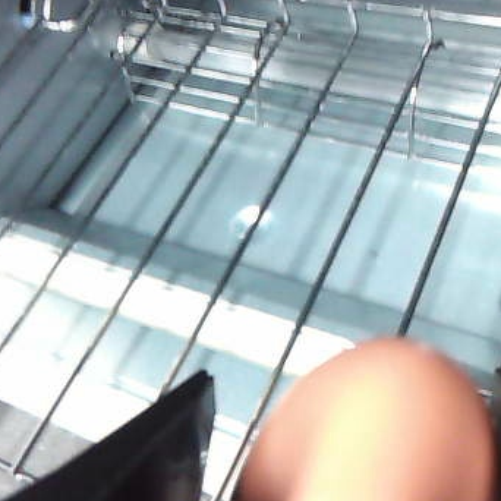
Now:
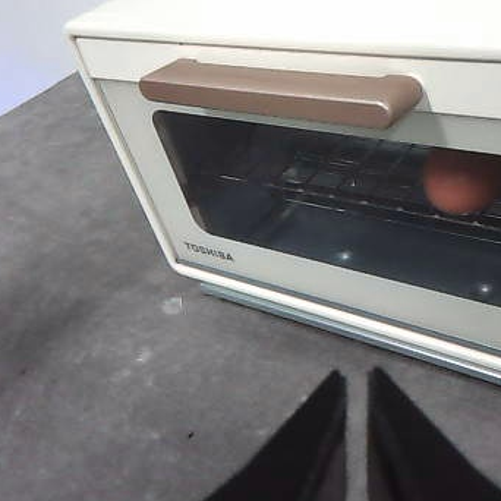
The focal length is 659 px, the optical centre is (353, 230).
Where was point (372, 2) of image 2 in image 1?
out of view
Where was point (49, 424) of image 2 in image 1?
out of view
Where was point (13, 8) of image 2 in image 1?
out of view
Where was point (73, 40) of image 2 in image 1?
out of view
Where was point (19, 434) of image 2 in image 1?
out of view
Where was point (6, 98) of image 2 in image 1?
out of view
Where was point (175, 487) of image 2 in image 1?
out of view
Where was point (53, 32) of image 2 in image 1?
out of view
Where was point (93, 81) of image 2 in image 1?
out of view
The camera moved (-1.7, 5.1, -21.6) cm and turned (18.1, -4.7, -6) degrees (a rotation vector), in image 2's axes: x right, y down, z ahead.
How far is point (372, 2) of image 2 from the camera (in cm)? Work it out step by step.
In image 1: out of view, so can't triangulate
Depth ≈ 29.6 cm
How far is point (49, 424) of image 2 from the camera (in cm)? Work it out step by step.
In image 1: out of view, so can't triangulate
Depth ≈ 40.5 cm
